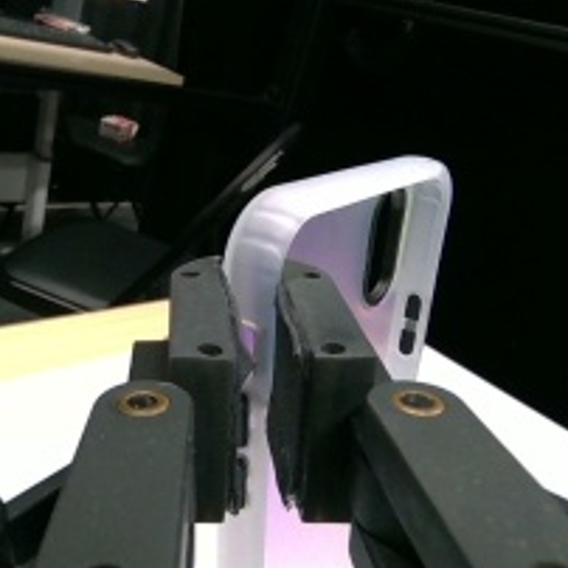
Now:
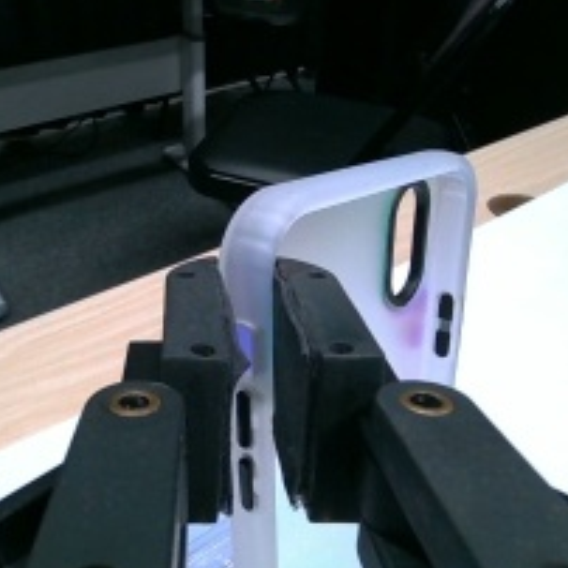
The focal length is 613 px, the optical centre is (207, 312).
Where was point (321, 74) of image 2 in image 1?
[144, 213]
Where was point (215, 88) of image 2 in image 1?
[56, 205]
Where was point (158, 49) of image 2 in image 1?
[7, 161]
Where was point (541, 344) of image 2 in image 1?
hidden
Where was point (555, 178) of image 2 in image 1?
hidden
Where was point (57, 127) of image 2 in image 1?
out of view
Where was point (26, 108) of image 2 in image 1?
out of view
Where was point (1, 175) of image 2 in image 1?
out of view
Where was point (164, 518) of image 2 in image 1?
on the gripper
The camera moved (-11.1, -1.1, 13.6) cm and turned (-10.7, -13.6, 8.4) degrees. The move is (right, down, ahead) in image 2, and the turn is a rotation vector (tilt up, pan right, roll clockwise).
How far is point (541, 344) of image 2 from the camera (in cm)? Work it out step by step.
In image 1: hidden, so can't triangulate
Depth by eye ~ 29.7 cm
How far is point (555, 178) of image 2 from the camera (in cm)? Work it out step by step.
In image 1: hidden, so can't triangulate
Depth by eye ~ 46.4 cm
